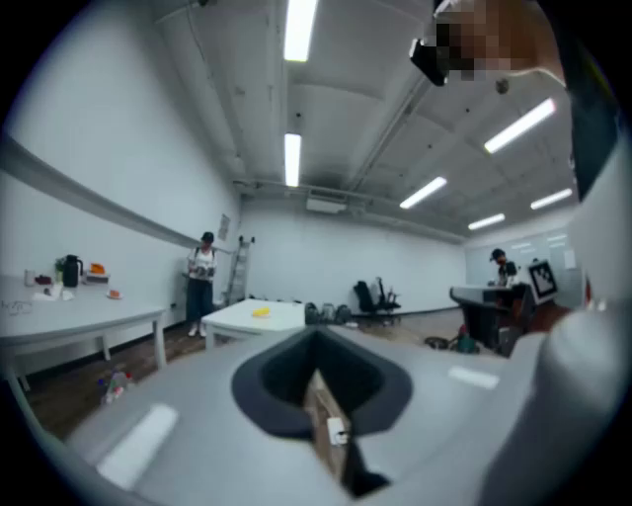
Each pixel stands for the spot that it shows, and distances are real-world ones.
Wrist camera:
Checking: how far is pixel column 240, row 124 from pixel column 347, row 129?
178.1 cm
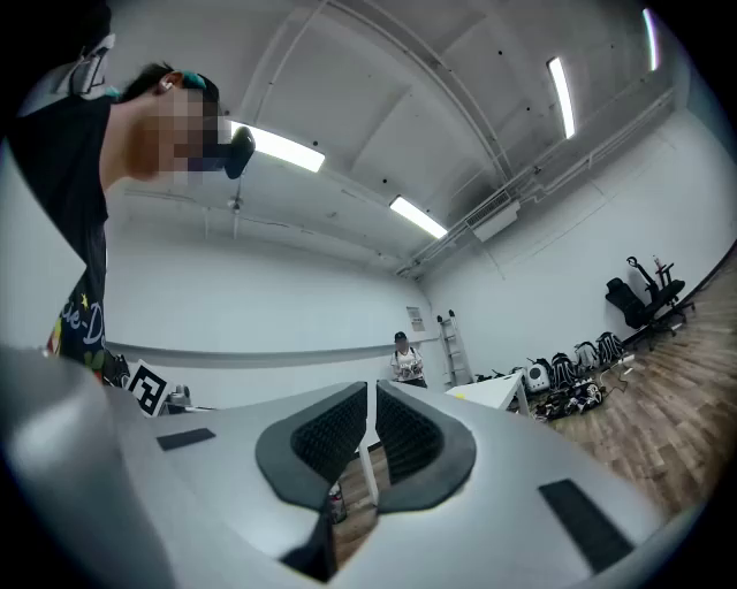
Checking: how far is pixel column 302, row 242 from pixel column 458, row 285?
329.5 cm
